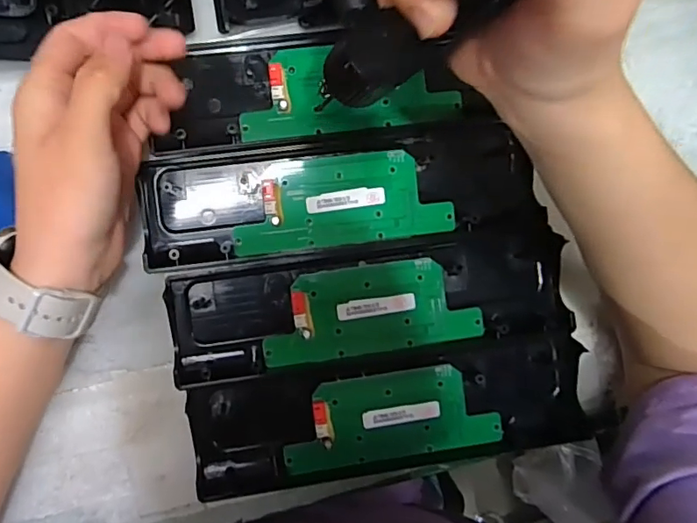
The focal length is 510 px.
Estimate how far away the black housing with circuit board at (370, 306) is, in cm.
32.1
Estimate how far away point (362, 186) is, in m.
0.31
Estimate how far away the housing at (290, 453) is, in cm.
32.5
